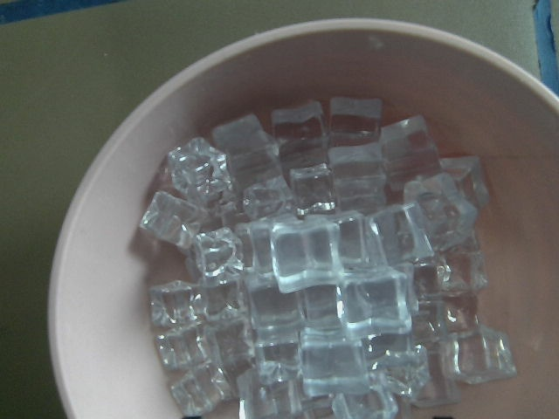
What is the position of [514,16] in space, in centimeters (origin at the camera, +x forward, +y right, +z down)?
(21.8, 12.7, -10.4)

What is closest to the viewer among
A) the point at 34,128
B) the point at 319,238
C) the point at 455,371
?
the point at 319,238

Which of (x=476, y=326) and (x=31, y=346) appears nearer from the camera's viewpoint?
(x=476, y=326)

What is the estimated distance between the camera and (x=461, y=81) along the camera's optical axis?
143 millimetres

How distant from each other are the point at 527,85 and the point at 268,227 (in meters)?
0.106

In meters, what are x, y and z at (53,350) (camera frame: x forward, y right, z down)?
(0.135, -0.076, 0.048)

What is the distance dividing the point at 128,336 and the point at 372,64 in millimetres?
147

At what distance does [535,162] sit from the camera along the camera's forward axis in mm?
153

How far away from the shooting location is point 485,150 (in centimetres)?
17.1

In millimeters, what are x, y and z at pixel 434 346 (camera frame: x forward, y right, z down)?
(188, 72, 65)

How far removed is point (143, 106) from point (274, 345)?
115 millimetres

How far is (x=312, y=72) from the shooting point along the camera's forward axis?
0.498 ft

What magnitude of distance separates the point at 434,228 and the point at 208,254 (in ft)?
0.321

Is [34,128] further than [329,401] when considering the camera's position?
Yes

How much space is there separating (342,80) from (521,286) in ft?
0.406

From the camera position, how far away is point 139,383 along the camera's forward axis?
0.171 meters

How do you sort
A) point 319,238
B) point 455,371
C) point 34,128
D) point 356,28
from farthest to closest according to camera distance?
point 34,128, point 455,371, point 319,238, point 356,28

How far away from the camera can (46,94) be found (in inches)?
8.67

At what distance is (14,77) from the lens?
0.219 meters

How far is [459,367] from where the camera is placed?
0.189m

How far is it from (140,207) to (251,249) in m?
0.050

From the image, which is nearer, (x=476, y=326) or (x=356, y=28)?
(x=356, y=28)

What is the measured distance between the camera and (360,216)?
0.171 meters
